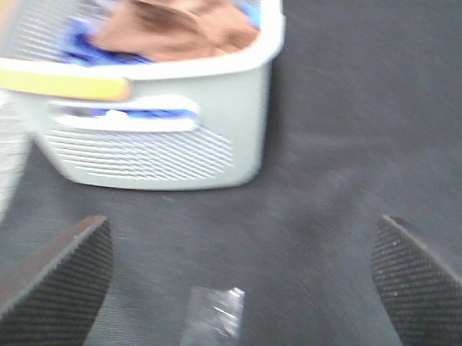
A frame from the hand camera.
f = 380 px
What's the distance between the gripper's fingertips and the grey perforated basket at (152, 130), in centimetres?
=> Straight-line range from the fingertips to the grey perforated basket at (152, 130): 23.0 centimetres.
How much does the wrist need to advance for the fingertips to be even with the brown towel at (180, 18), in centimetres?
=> Along the tool axis, the brown towel at (180, 18) sits beyond the tool tip by 39.5 centimetres.
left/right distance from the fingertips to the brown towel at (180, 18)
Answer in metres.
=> The TCP must translate sideways to align with the brown towel at (180, 18), by 0.072 metres left.
